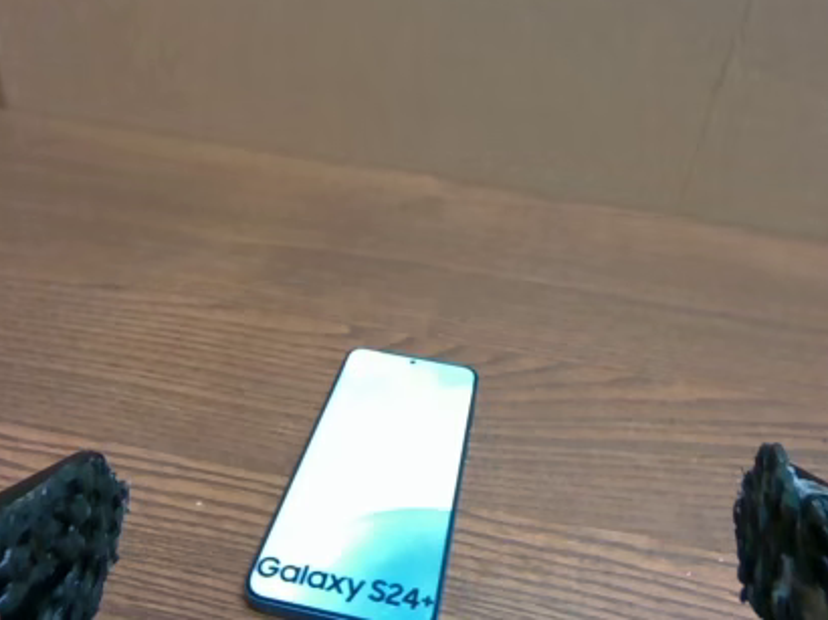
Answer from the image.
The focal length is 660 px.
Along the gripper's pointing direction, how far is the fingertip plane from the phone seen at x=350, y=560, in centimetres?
Close to 11.0 cm.
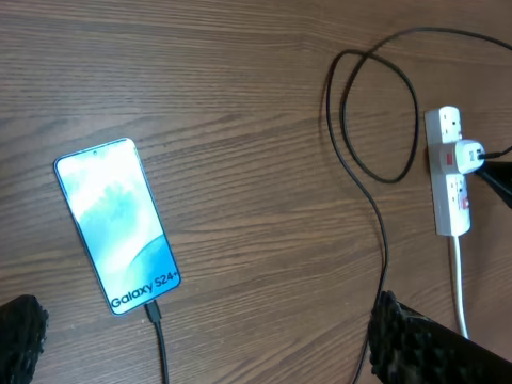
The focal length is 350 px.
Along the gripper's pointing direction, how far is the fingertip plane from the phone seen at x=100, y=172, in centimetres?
Close to 22.6 cm.
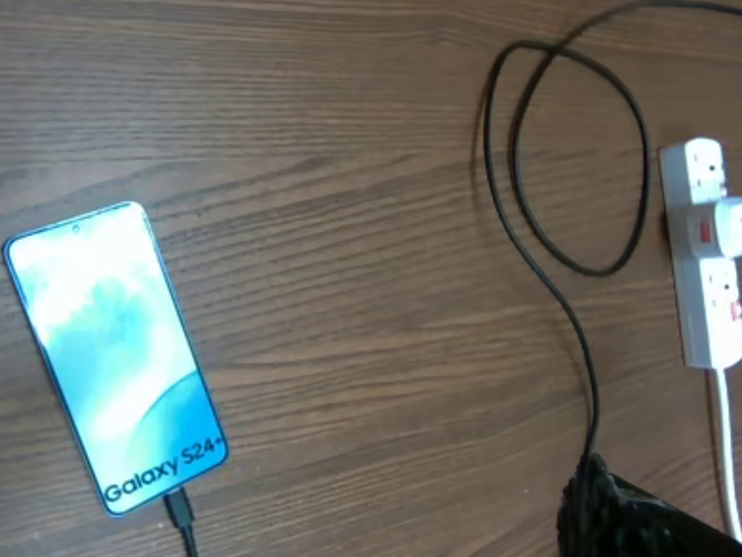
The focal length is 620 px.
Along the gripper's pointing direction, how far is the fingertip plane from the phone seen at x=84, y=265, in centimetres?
Close to 22.4 cm.
